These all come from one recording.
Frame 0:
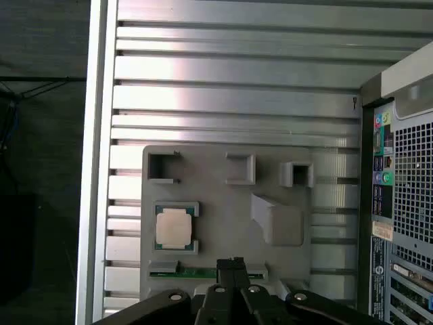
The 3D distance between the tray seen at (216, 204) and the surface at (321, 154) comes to 6.0 inches.
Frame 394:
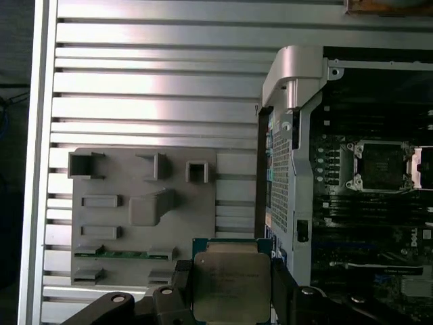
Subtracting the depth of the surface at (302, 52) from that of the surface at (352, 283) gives 5.3 inches.
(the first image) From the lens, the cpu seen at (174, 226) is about 12.9 inches away.
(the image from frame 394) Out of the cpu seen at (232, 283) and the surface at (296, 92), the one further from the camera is the surface at (296, 92).
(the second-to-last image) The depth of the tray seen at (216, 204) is 13.5 inches.
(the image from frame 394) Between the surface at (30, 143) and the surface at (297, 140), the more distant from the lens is the surface at (30, 143).
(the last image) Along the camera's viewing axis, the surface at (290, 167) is 10.1 inches out.
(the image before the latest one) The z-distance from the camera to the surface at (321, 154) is 13.9 inches.
